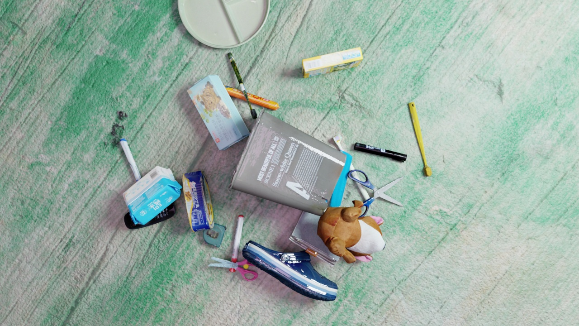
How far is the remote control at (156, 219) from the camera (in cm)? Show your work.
Opposite edges: (124, 221), (175, 211)
Physical size parallel to the image plane ≈ 13.4 cm
Apparent size = √((175 − 124)² + (221 − 211)²) = 52 px
Focal length ≈ 420 px
Distance from the camera = focal length × physical size ÷ apparent size = 420 × 13.4 ÷ 52 = 108.2 cm
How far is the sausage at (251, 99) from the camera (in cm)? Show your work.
Opposite edges: (225, 89), (279, 107)
Physical size parallel to the image plane ≈ 14.3 cm
Apparent size = √((279 − 225)² + (107 − 89)²) = 57 px
Distance from the camera = focal length × physical size ÷ apparent size = 420 × 14.3 ÷ 57 = 105.4 cm
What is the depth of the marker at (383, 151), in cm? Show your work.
Opposite edges: (353, 145), (406, 158)
Physical size parallel to the image plane ≈ 13.6 cm
Apparent size = √((406 − 353)² + (158 − 145)²) = 55 px
Distance from the camera = focal length × physical size ÷ apparent size = 420 × 13.6 ÷ 55 = 103.9 cm
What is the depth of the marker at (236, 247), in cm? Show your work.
Opposite edges: (241, 214), (231, 272)
Physical size parallel to the image plane ≈ 14.8 cm
Apparent size = √((241 − 231)² + (272 − 214)²) = 59 px
Distance from the camera = focal length × physical size ÷ apparent size = 420 × 14.8 ÷ 59 = 105.4 cm
